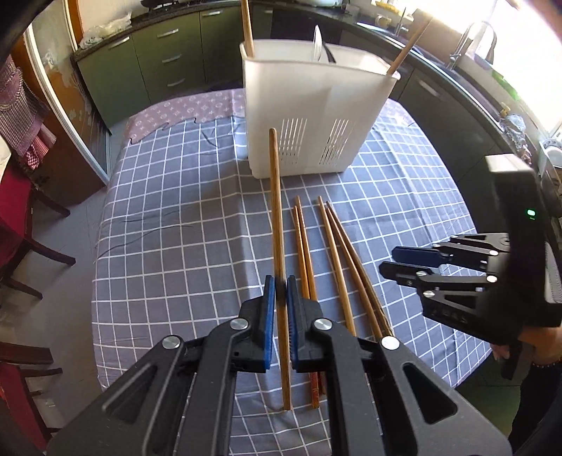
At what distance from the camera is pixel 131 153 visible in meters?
0.27

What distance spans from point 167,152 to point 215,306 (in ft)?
0.75

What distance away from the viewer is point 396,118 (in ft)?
1.21

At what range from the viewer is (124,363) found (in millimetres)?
158

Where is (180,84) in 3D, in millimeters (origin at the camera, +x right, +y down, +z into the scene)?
(-769, -1124, 1265)

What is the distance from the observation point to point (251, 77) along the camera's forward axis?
13.4 centimetres

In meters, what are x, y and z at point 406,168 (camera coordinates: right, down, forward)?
(0.212, -0.102, 0.306)

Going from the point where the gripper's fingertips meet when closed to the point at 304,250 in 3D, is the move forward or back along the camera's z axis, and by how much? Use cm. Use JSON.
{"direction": "forward", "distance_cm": 9.9}

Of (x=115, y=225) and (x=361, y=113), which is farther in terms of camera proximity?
(x=115, y=225)

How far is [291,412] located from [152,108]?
0.52m

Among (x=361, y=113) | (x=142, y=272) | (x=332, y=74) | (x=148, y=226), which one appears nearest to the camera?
(x=332, y=74)

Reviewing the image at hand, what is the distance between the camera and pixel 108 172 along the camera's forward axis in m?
1.02

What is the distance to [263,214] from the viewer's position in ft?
0.81

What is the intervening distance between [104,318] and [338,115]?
33.8 cm

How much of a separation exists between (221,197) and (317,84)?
0.17 m

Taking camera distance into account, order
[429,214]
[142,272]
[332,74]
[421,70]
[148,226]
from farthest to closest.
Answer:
[421,70] > [429,214] > [148,226] > [142,272] > [332,74]

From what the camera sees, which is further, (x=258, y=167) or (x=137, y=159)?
(x=137, y=159)

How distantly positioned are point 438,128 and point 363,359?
88.1 centimetres

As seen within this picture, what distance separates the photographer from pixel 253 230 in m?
0.24

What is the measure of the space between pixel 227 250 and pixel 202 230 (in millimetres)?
38

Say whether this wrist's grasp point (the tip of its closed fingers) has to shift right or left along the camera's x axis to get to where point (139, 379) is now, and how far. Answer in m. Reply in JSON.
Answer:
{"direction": "left", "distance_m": 0.044}

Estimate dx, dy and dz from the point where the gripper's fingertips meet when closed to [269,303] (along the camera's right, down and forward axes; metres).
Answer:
(-0.004, -0.001, -0.037)

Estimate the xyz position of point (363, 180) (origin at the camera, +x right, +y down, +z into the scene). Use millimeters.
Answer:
(118, -69, 282)

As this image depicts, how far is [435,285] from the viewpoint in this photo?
12.6cm

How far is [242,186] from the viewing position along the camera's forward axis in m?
0.26

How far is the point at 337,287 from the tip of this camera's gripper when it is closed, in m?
0.11

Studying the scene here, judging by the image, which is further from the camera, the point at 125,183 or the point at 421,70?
the point at 421,70
